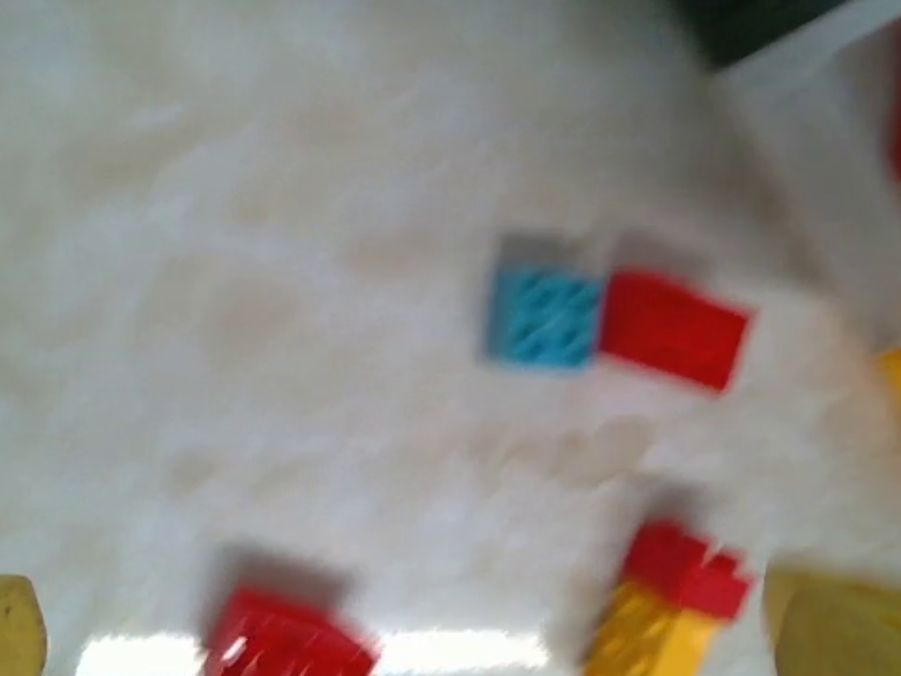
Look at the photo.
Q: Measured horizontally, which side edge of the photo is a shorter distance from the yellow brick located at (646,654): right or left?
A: right
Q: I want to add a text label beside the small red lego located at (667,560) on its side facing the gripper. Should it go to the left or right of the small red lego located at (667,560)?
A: left
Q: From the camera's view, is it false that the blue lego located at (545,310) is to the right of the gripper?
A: no
